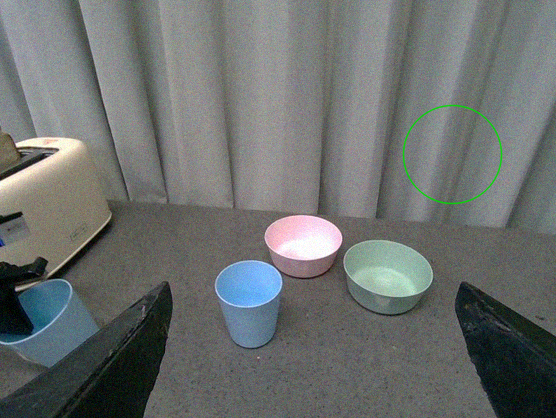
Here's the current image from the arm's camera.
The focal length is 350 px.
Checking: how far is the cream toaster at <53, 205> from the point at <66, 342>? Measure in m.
Just about 0.239 m.
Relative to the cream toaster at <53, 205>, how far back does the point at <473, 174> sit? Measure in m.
It's 0.138 m farther away.
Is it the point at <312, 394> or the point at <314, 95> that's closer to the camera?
The point at <312, 394> is closer to the camera.
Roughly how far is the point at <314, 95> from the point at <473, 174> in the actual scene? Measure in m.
About 0.341 m, straight-line.
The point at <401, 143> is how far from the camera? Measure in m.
0.630 m or so.
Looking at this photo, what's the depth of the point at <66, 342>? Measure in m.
Maybe 0.360 m.
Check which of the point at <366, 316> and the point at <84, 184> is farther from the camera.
The point at <84, 184> is deeper.
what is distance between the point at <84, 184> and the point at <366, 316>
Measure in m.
Straight line: 0.485 m.
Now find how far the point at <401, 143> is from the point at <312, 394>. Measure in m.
~0.456 m
